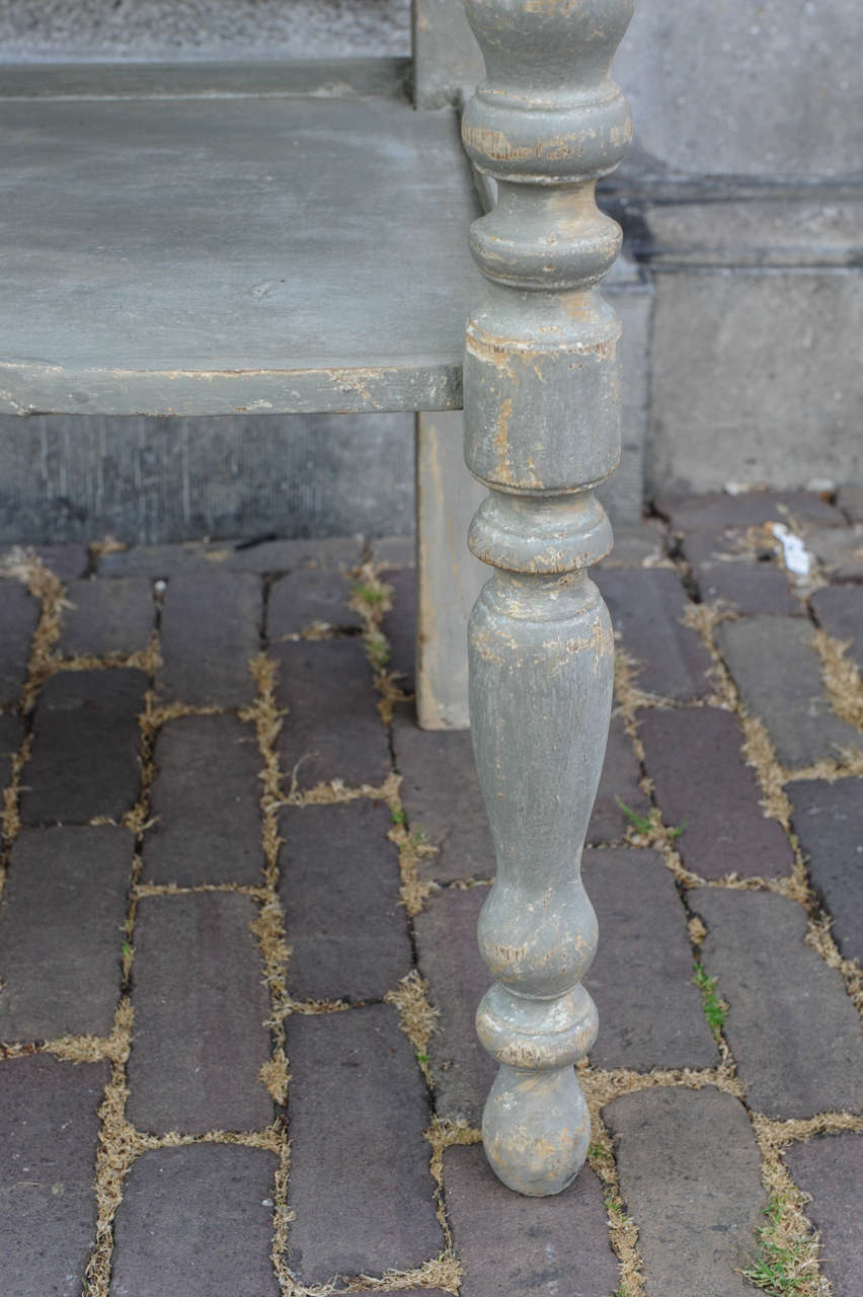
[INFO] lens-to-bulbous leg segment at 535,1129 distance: 1.59 metres.
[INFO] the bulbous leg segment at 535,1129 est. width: 0.07 metres.
